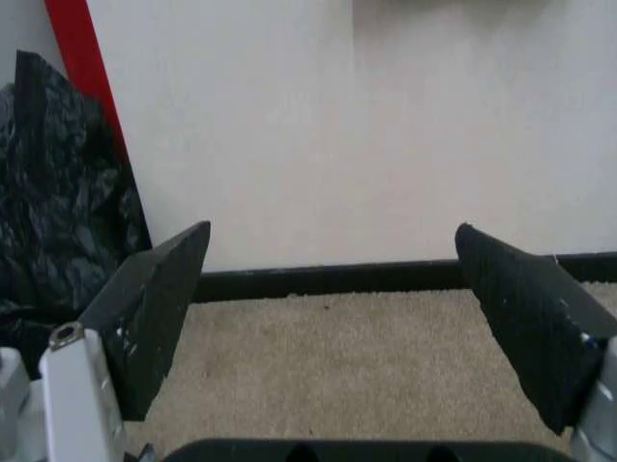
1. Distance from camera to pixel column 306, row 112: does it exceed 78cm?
no
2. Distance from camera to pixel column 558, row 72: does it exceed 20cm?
yes
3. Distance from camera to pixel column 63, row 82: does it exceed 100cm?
no
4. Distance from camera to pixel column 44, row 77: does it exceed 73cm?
no
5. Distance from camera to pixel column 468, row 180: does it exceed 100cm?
no
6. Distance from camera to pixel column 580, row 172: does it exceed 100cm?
no
